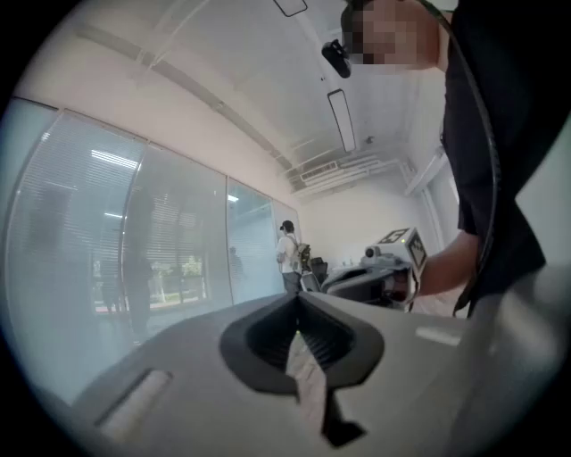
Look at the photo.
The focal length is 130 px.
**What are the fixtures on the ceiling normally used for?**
They are normally used to light the room.

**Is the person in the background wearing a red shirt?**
No, the person in the background is wearing a white top.

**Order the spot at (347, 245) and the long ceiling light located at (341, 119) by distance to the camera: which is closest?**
the long ceiling light located at (341, 119)

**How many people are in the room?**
Two people.

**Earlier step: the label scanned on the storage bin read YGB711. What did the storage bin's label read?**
YGB711

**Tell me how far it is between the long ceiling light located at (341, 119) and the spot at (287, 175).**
6.8 feet

